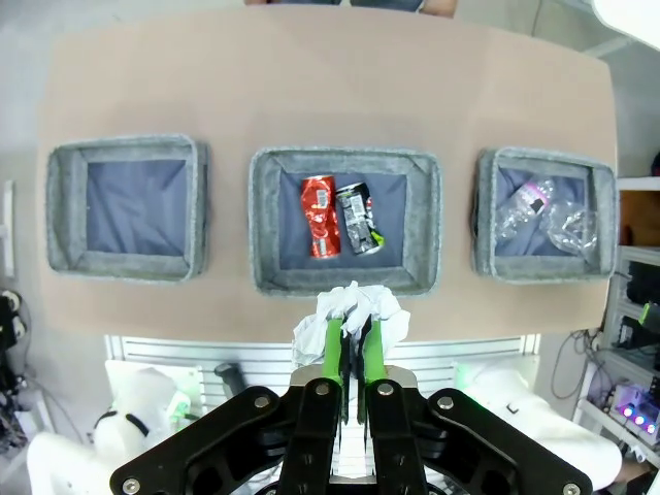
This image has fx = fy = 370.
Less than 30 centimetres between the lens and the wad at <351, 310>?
yes
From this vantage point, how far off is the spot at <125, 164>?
roughly 56.6 centimetres
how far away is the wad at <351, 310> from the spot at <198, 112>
roughly 54.6 centimetres
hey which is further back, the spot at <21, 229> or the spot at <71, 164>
the spot at <21, 229>
